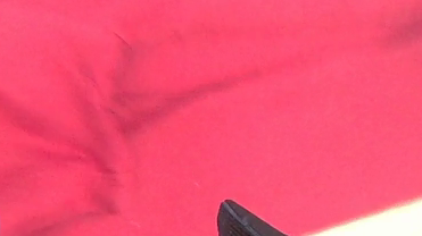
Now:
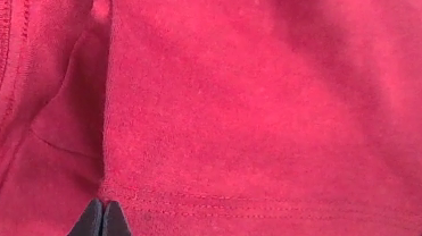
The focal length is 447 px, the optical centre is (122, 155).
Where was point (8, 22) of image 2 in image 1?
out of view
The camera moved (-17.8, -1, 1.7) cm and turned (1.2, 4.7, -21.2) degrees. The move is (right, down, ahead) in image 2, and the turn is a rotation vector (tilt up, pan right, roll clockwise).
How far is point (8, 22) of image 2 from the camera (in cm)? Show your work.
Same point in image 1: out of view, so can't triangulate
Estimated depth ≈ 18.2 cm
